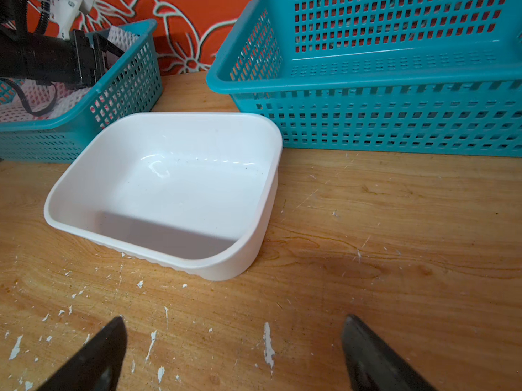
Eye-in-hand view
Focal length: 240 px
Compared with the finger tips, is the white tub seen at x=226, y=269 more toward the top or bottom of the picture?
top

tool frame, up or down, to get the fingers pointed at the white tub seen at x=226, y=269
down

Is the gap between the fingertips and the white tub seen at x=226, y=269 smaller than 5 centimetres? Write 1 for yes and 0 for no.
0

